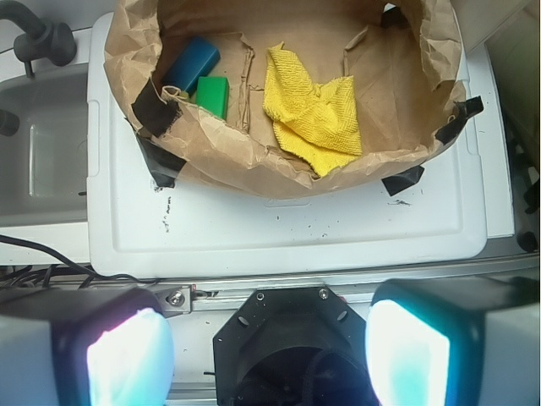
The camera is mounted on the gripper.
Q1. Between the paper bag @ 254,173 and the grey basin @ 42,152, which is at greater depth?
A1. the grey basin

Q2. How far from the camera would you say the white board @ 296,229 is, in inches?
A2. It's roughly 10.9 in from the lens.

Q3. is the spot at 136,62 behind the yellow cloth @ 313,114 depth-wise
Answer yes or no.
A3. no

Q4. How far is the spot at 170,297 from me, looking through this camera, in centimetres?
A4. The depth is 27.2 cm.

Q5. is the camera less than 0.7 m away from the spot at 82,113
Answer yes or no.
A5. yes

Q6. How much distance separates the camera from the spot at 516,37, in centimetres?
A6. Close to 24.7 cm.

